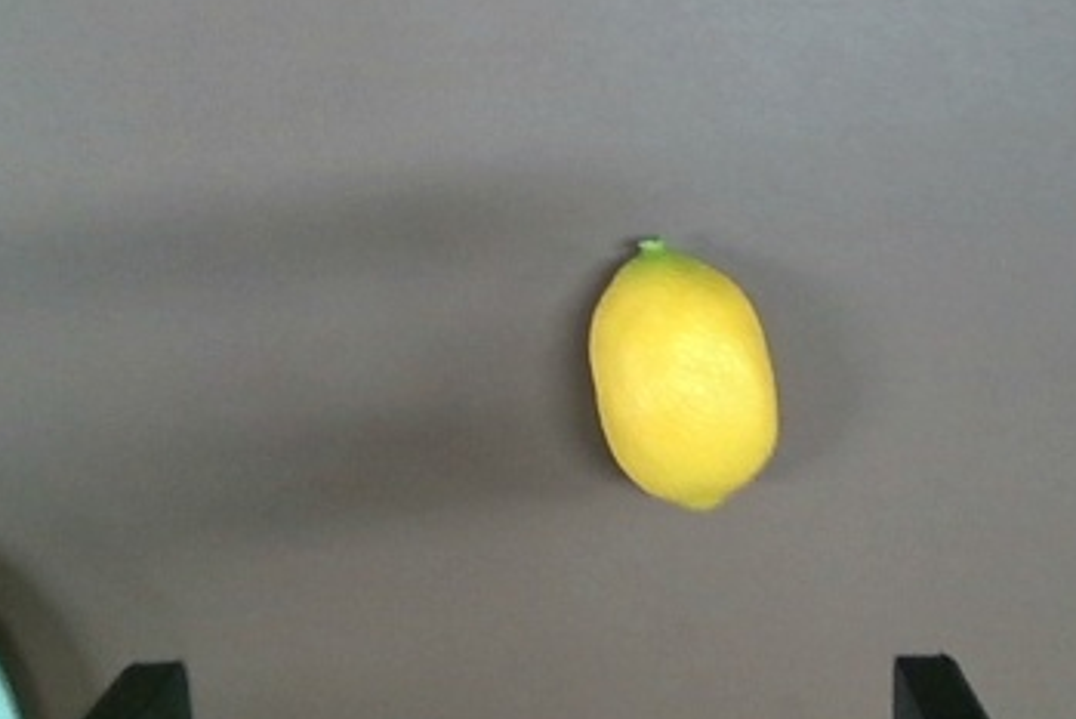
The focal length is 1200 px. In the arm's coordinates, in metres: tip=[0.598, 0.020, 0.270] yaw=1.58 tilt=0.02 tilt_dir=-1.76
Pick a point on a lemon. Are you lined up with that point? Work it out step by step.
Lemon: pixel (682, 365)
Going straight down, the gripper lands at: (597, 351)
Error right in the picture ≈ 0.027 m
Error up in the picture ≈ -0.002 m
Picture right, in the arm's axes = (cos(yaw), sin(yaw)) = (cos(1.58), sin(1.58)) = (-0.009, 1.000)
Picture up, in the arm's axes = (-sin(yaw), cos(yaw)) = (-1.000, -0.009)
Move = error right * picture right + error up * picture up = 0.027 * (-0.009, 1.000) + (-0.002) * (-1.000, -0.009) = (0.002, 0.027) m
Target = tip + move = (0.598, 0.020) + (0.002, 0.027) = (0.600, 0.047) m
Distance to move = sqrt(0.002^2 + 0.027^2) = 0.027 m
Lined up (within 0.02 m)? 0.027 >= 0.02, so no
